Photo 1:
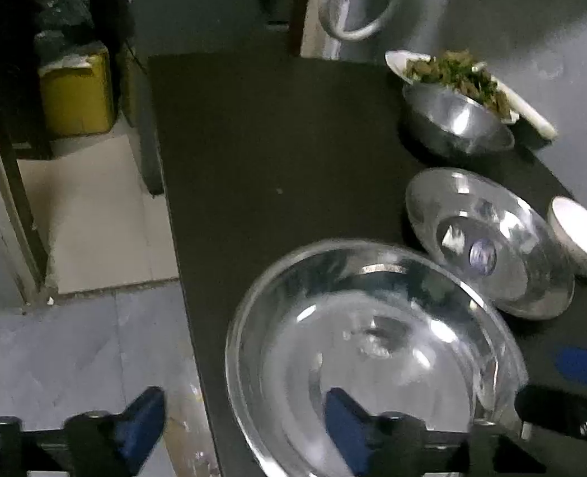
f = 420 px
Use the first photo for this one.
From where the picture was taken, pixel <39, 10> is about 1202 millimeters away.
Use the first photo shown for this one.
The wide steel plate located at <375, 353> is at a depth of 208 millimeters.
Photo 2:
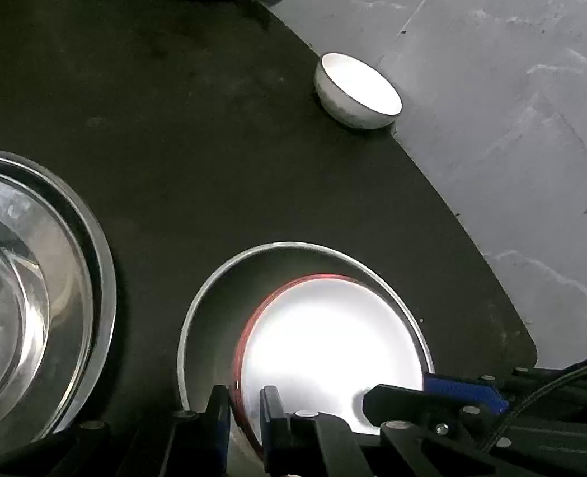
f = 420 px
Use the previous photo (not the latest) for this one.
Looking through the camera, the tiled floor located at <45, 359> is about 920 millimeters away.
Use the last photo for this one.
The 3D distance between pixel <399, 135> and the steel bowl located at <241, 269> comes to 288 millimeters.
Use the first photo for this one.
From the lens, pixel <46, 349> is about 940 millimeters away.
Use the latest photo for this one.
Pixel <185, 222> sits 244 millimeters from the camera.
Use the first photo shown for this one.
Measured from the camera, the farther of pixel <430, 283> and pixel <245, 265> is pixel <245, 265>.
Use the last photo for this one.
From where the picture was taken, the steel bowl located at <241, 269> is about 184 millimeters away.
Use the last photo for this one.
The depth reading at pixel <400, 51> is 376 millimeters.
